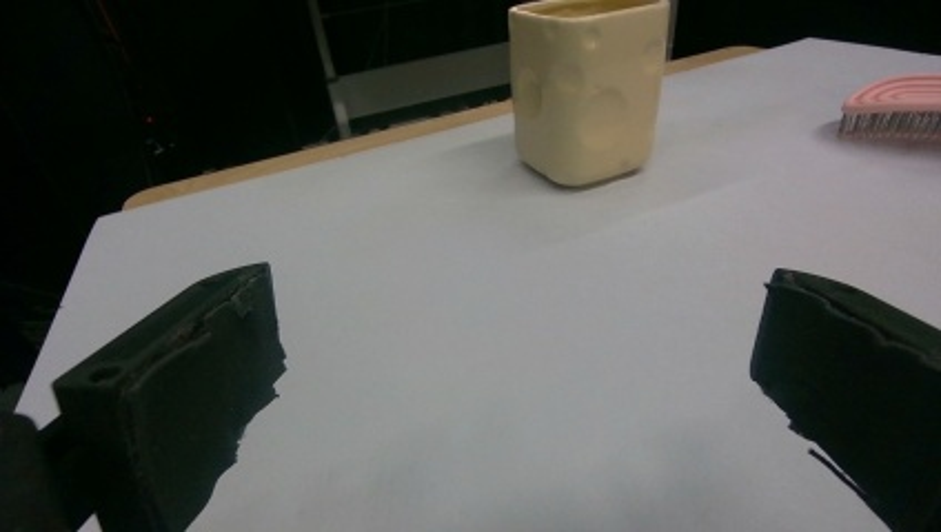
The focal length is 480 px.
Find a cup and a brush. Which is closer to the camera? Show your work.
Cup: pixel (589, 89), depth ≈ 29.3 cm
Brush: pixel (895, 107), depth ≈ 34.2 cm
Depths: 29.3 < 34.2
Closer: cup
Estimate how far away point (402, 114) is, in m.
1.79
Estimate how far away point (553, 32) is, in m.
0.28
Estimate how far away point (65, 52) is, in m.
1.07
